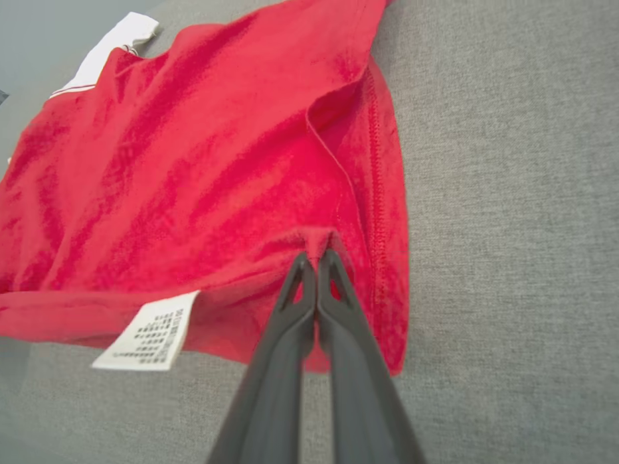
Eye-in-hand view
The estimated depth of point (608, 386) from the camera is 0.117 m.
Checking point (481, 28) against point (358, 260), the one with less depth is point (358, 260).
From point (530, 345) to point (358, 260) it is 0.076 m.
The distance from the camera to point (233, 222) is 0.197 m.
